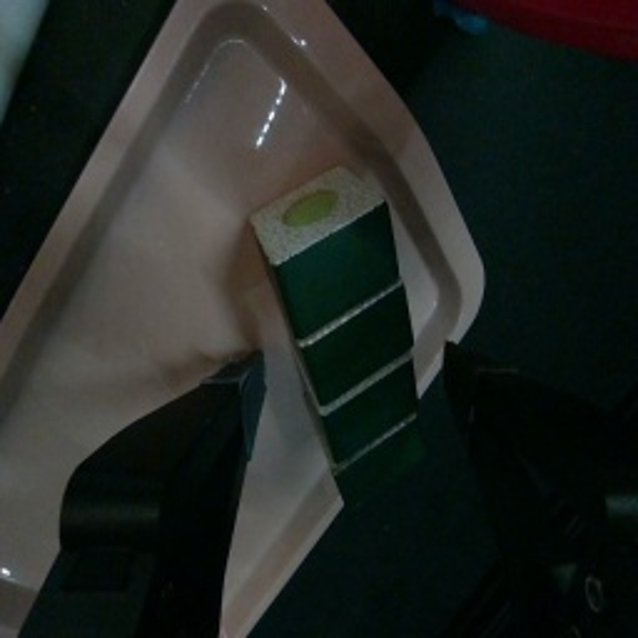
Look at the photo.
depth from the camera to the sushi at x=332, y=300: 0.123 meters
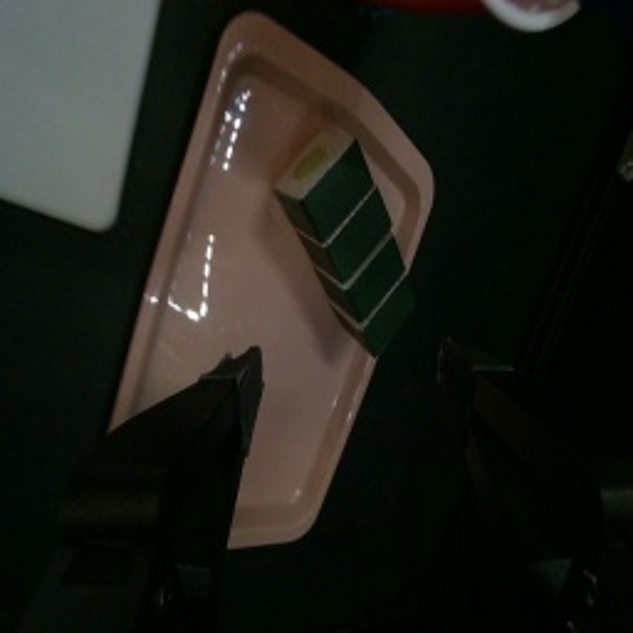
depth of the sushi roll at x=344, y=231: 0.208 meters
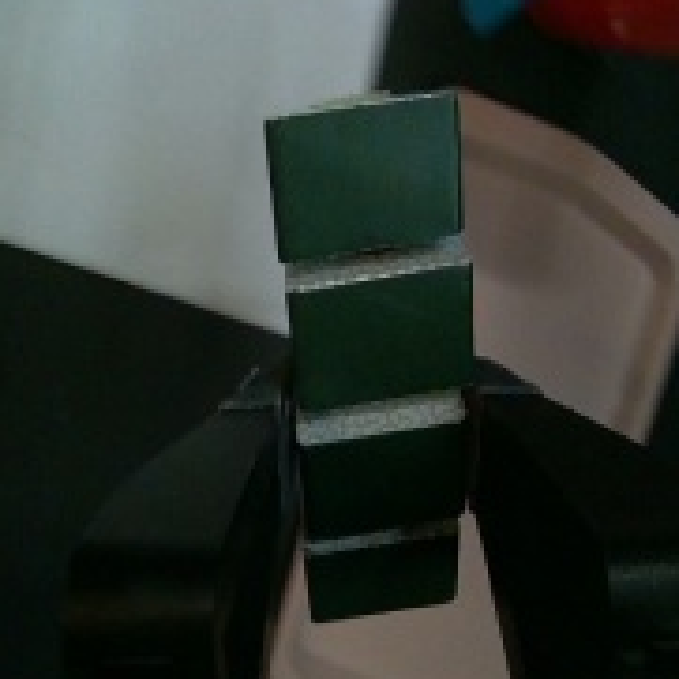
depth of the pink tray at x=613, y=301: 0.296 meters
